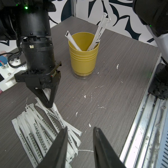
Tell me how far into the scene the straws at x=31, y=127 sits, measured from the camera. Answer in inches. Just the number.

12.2

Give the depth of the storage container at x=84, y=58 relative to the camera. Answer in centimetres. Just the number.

34.2

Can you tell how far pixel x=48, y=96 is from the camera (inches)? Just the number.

9.1

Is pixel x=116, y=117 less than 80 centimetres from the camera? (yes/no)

Yes

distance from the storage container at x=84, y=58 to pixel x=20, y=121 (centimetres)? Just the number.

30.9

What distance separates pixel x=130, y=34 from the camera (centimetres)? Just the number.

70.0

